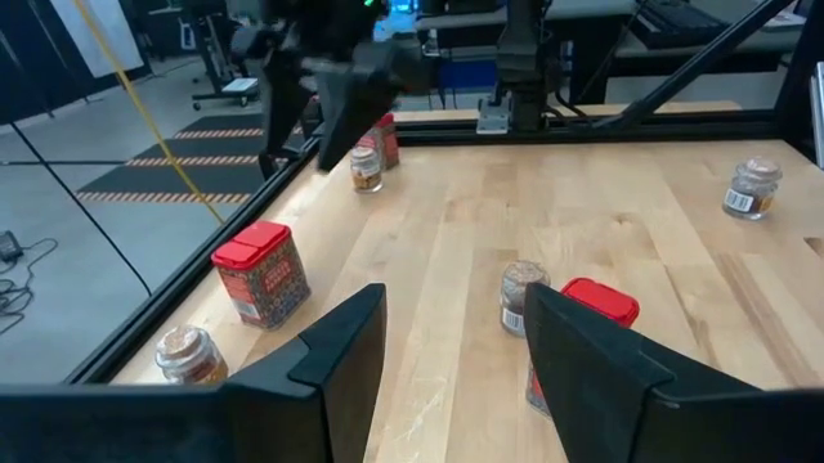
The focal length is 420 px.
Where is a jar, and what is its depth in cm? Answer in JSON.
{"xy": [748, 199], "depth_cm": 44.4}
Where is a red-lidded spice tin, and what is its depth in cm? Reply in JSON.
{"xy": [255, 261], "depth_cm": 35.9}
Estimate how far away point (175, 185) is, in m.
2.75
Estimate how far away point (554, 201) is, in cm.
52.5
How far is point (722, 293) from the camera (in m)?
0.37
